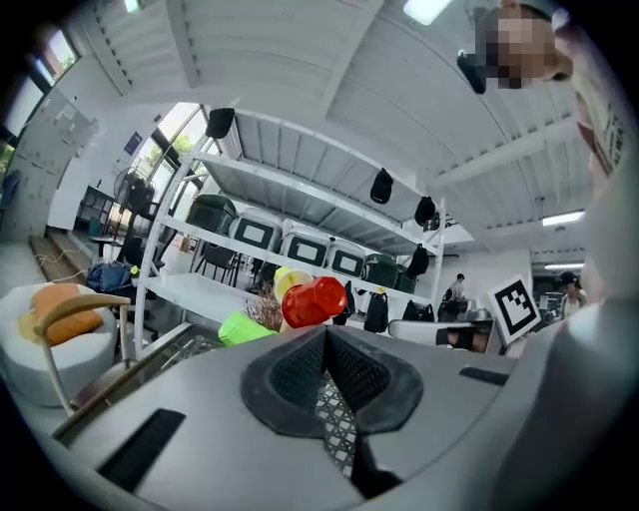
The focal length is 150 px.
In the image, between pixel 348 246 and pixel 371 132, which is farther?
pixel 371 132

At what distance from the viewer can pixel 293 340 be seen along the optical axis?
0.083m

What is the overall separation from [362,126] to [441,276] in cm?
436.6

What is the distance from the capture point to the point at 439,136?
1247mm

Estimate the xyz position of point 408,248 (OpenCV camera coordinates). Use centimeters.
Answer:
(76.9, -4.4, 124.1)

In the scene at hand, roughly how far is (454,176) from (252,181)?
2.457 meters

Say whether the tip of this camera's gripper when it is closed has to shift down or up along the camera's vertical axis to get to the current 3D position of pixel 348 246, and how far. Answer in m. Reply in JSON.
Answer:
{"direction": "up", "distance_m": 0.102}

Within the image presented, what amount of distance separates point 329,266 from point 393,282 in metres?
0.540

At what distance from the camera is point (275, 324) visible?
366mm

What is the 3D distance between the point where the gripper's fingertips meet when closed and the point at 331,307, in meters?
0.054

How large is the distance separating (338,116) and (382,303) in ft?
6.849

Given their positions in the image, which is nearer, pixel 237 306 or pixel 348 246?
pixel 237 306

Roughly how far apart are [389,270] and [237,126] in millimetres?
1625

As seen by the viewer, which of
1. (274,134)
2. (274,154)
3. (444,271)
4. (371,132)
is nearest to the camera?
(274,134)

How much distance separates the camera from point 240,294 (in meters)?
1.072

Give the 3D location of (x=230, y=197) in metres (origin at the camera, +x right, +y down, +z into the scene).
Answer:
(-0.848, -0.512, 1.208)

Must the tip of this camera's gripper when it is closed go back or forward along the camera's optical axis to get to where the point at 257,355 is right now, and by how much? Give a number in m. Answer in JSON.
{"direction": "back", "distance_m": 0.047}

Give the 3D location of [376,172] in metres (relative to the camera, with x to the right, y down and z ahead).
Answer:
(0.410, -0.614, 1.027)

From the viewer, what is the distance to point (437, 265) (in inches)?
42.09

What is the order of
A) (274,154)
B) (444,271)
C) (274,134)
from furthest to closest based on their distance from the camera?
(444,271), (274,154), (274,134)

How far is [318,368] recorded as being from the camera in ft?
0.305

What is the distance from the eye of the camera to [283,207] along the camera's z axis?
1.198 metres

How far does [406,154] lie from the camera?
5.636 feet

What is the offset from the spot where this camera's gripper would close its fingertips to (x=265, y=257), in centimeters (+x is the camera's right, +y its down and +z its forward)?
(-29.5, -2.8, 61.1)

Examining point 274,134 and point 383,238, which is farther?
point 383,238

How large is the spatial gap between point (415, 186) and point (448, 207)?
1.060m

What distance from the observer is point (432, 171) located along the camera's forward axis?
70.61 inches
